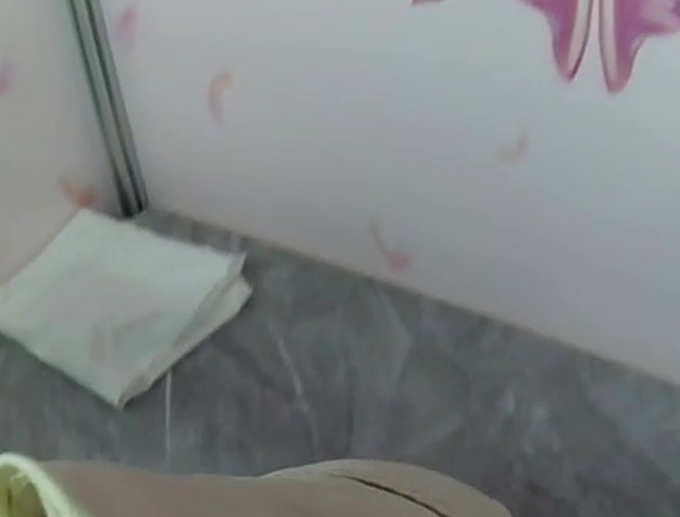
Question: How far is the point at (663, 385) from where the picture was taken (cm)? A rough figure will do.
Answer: About 57 centimetres from the camera.

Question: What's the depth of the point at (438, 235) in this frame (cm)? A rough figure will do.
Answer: It's about 66 centimetres away.

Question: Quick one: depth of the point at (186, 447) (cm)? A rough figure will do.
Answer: That's 55 centimetres.

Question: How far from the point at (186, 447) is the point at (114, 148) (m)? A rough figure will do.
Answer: Somewhere around 0.47 metres.

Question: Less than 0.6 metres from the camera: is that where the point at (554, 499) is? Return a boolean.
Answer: true

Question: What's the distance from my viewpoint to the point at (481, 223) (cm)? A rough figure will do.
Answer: Close to 62 centimetres.

